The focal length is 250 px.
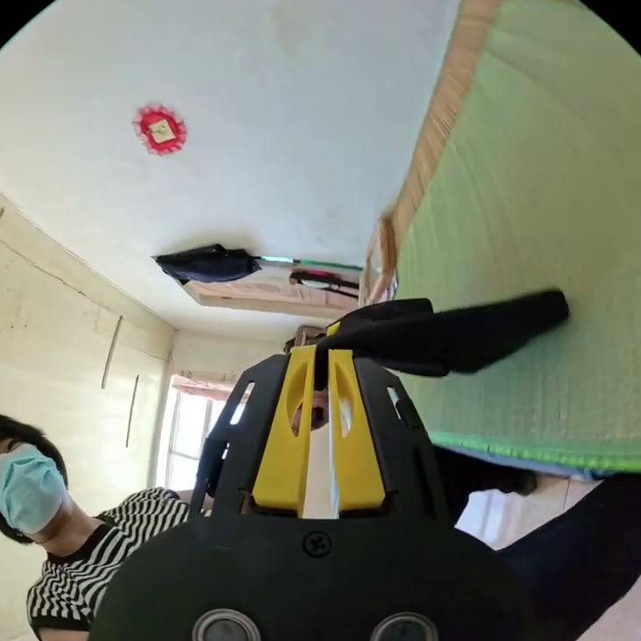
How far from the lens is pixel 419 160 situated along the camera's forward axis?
2.566 feet

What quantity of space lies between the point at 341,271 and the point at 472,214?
120.3 centimetres

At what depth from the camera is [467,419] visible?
412mm

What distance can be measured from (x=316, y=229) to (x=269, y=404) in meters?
1.404

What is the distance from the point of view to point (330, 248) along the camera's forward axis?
1.506 meters

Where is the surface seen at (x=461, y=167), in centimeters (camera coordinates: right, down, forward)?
(35.0, -39.7, 49.9)

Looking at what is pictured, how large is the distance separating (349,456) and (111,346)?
315.6 centimetres

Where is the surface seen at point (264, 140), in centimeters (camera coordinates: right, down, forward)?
(-23.5, -77.8, 89.4)

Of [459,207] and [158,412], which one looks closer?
[459,207]

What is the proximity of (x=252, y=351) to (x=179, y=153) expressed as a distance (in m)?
2.703

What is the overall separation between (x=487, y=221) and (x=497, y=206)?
4.2cm

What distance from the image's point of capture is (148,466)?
2613 millimetres

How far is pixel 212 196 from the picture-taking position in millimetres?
1205

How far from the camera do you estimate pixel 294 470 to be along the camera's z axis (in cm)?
6.0

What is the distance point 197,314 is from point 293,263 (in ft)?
5.743

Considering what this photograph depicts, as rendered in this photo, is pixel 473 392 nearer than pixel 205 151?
Yes

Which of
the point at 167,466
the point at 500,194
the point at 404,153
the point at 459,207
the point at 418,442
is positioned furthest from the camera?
the point at 167,466

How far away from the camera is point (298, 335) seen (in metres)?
2.655

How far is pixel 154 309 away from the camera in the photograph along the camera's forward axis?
273.5 cm

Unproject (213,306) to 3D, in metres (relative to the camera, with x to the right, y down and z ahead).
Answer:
(-1.159, -0.172, 2.527)

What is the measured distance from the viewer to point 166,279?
2.062 m

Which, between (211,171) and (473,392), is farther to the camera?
(211,171)

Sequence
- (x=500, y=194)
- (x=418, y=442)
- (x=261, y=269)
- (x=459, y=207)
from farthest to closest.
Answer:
(x=261, y=269), (x=459, y=207), (x=500, y=194), (x=418, y=442)
